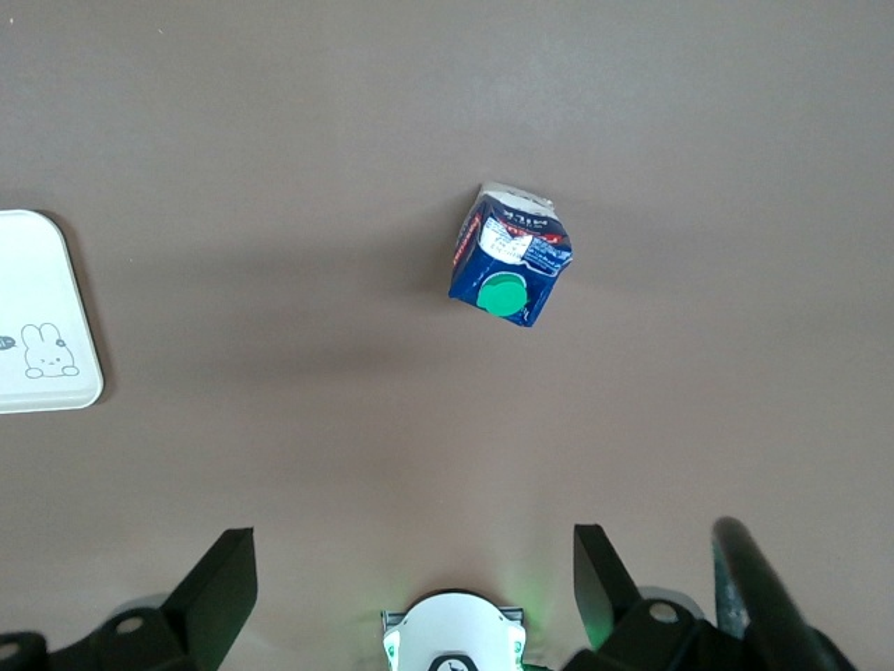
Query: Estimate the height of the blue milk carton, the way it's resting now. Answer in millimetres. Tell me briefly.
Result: Its top is 207 mm up.
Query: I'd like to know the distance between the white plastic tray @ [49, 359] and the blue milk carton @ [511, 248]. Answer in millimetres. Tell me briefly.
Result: Estimated: 548 mm.
